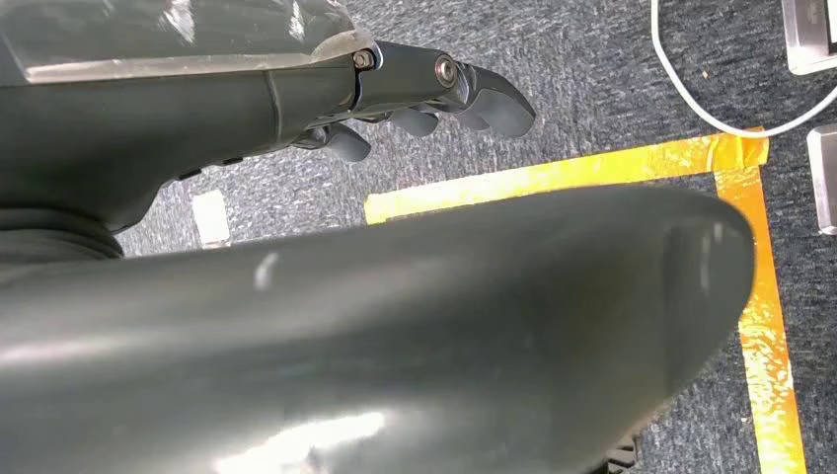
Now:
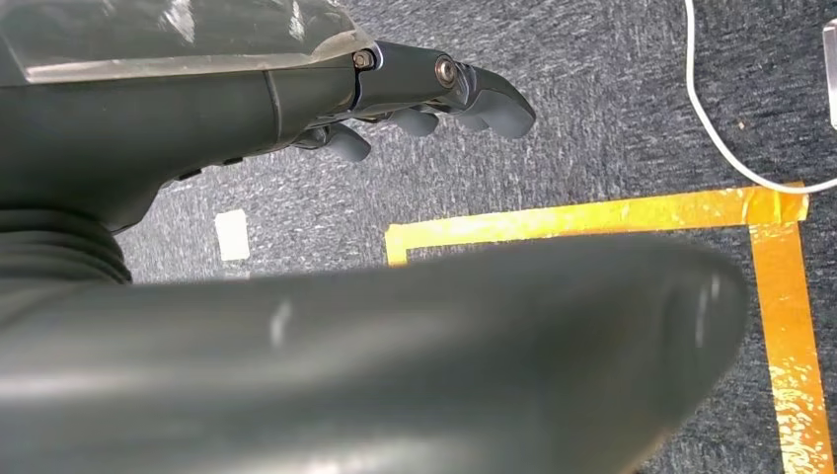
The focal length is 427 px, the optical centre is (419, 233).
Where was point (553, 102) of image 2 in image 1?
[523, 61]
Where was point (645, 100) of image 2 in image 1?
[612, 54]
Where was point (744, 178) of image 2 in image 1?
[709, 126]
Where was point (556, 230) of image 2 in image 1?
[531, 189]
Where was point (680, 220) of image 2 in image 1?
[650, 171]
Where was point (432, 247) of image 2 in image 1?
[412, 214]
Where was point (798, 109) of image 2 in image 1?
[757, 55]
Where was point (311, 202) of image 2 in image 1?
[288, 178]
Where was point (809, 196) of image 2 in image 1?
[769, 139]
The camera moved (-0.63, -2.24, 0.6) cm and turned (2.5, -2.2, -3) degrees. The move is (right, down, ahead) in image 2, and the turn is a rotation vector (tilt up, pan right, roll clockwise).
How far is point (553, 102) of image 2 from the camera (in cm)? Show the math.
Same point in image 1: (523, 61)
Lens distortion: small
Without the rotation = (523, 61) rotated by (-2.5, 2.2, 3) degrees = (547, 87)
Disparity in y = 87 - 102 = -15 px
Pixels from centre = 87 - 233 = -146 px
Depth = (focal length * move down - pixels from centre * move ahead) / disparity = (427 * (-2.24) - (-146) * 0.6) / (-15) = (-956.48 - (-87.6)) / (-15) = -868.88 / (-15) = 57.9 cm
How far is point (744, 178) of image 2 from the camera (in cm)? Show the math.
Same point in image 1: (709, 126)
Lens distortion: small
Without the rotation = (709, 126) rotated by (-2.5, 2.2, 3) degrees = (736, 159)
Disparity in y = 159 - 178 = -19 px
Pixels from centre = 159 - 233 = -74 px
Depth = (focal length * move down - pixels from centre * move ahead) / disparity = (427 * (-2.24) - (-74) * 0.6) / (-19) = (-956.48 - (-44.4)) / (-19) = -912.08 / (-19) = 48.0 cm
